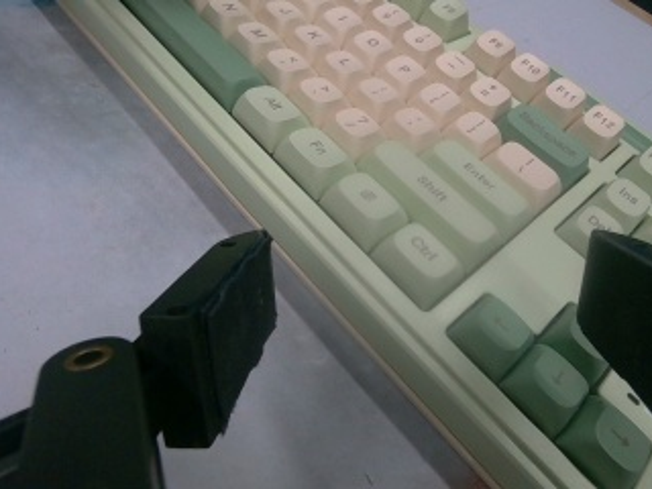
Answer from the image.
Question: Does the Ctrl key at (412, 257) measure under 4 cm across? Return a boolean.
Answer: True

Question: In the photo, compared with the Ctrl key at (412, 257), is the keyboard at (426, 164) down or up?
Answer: Up

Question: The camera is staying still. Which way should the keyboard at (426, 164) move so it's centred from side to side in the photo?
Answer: Left

